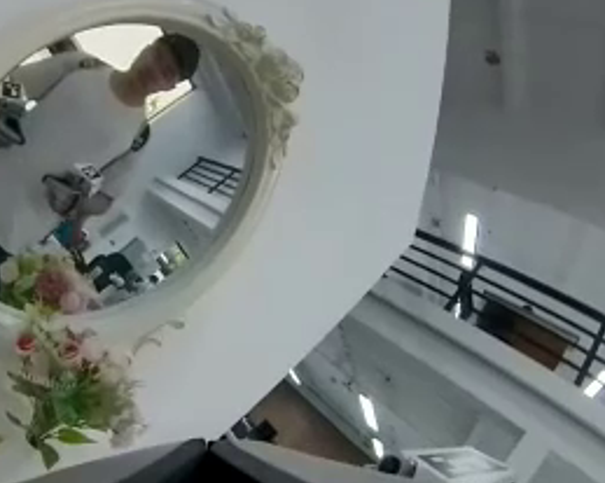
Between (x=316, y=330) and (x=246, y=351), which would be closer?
(x=246, y=351)

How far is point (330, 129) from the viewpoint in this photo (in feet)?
2.552

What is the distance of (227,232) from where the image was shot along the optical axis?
0.656 meters

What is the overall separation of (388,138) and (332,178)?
9.78 inches

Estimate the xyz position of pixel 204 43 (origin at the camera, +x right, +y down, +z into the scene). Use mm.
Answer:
(-135, -310, 498)

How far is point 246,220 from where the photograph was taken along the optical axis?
65.9cm

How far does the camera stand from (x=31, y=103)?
367mm

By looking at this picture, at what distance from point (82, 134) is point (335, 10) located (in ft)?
1.818

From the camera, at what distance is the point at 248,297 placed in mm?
768

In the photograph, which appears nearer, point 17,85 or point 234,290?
point 17,85

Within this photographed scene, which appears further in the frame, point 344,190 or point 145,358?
point 344,190

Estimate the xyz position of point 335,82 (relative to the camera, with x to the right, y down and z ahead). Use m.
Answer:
(0.079, -0.335, 0.744)

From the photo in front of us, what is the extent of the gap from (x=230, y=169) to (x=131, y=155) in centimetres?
18.8

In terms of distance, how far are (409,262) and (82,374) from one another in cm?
318.2

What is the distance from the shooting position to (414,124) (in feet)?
3.484

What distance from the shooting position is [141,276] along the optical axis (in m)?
0.580

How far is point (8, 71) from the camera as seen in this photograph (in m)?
0.306

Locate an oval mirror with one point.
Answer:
(101, 180)
